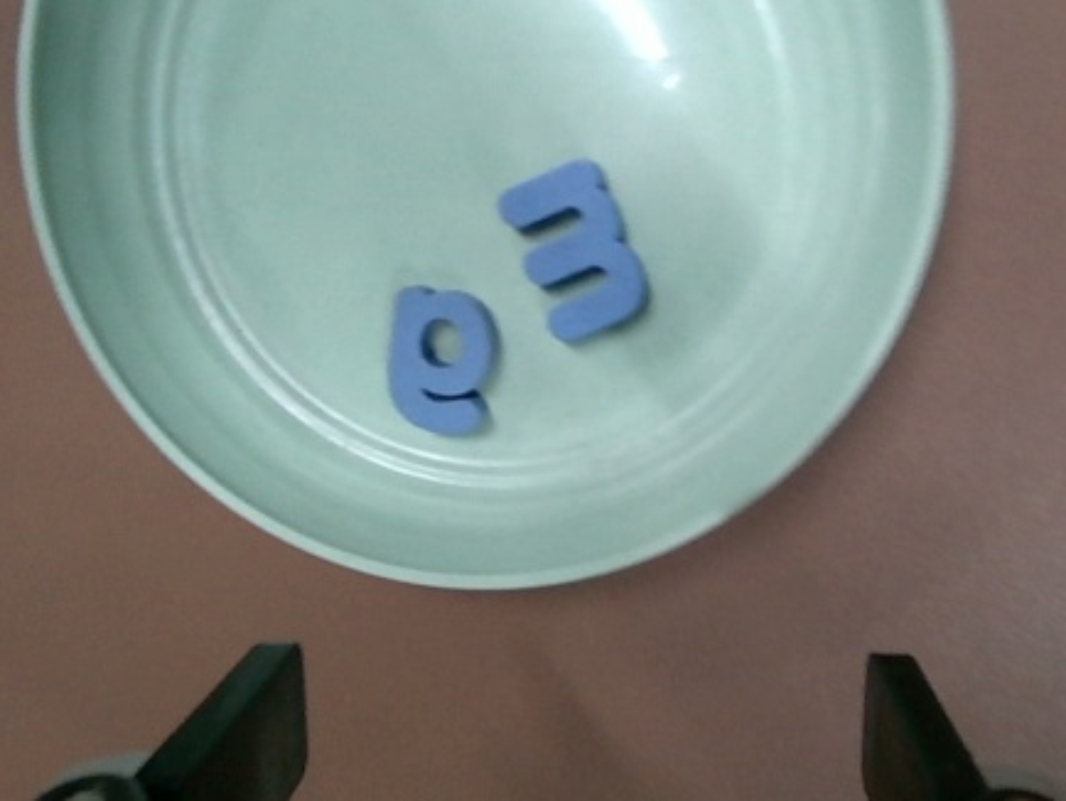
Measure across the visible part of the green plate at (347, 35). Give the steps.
True size ~ 19.7 cm
Opposite edges: (23, 164), (949, 164)
Size in pixels = 949 - 23 = 926 px
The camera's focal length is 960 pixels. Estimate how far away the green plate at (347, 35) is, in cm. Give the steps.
Distance = focal length * true size / size in pixels = 960 * 19.7 / 926 = 20.4 cm
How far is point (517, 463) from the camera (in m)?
0.22
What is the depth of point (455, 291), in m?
0.22
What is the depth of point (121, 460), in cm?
24.6
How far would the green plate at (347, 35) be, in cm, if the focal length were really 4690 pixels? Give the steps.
Distance = focal length * true size / size in pixels = 4690 * 19.7 / 926 = 99.8 cm
